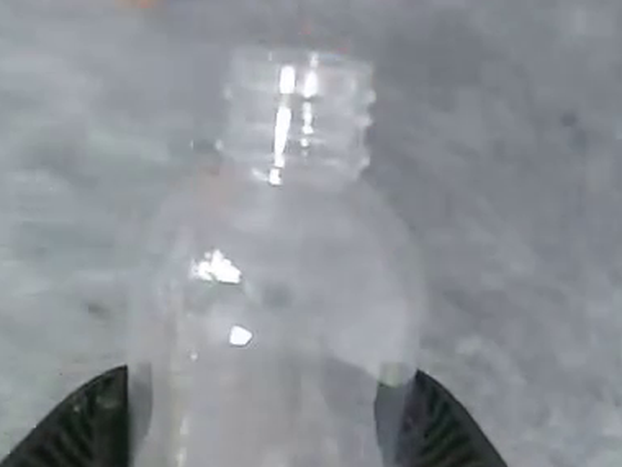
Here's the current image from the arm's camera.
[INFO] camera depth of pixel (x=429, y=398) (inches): 4.7
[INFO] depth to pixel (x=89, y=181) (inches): 7.4
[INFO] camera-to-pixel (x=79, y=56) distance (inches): 7.2
